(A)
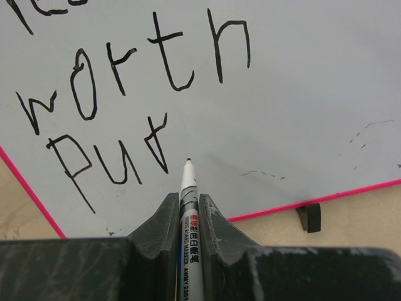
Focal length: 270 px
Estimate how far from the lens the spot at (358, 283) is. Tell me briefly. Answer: Maybe 0.031 m.
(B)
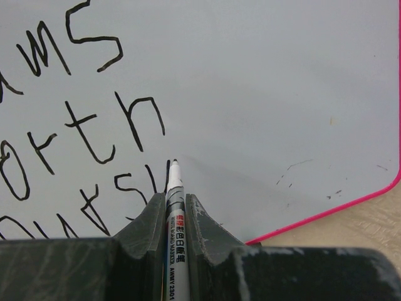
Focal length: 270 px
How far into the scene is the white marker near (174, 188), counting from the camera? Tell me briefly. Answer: About 0.141 m.
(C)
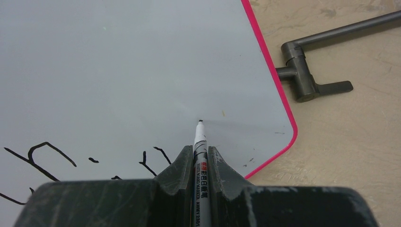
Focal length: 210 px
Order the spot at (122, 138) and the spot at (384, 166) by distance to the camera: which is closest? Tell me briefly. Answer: Closer: the spot at (122, 138)
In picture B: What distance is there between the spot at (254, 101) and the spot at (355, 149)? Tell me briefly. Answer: ~0.113 m
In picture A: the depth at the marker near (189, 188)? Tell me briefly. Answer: That's 0.145 m.
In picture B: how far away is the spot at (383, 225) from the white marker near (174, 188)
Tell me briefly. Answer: The distance is about 0.262 m.
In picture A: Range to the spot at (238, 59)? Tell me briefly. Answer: The spot at (238, 59) sits about 0.199 m away.
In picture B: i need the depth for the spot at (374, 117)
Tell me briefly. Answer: The spot at (374, 117) sits about 0.248 m away.
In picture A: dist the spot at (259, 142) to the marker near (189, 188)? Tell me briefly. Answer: About 0.109 m apart.
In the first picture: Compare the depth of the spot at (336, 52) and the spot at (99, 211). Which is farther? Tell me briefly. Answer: The more distant is the spot at (99, 211).
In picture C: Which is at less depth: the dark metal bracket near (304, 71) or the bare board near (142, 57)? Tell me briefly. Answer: The nearer one is the bare board.
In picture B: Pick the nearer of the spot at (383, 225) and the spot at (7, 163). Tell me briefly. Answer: The spot at (7, 163) is in front.
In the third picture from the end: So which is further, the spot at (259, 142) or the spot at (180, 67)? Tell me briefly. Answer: I think the spot at (259, 142).
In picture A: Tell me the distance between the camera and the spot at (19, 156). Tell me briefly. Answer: I'd estimate 0.225 m.
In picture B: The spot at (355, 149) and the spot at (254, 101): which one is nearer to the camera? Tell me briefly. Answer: Closer: the spot at (254, 101)
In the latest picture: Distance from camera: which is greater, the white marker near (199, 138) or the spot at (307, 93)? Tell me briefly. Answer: I'd go with the spot at (307, 93).
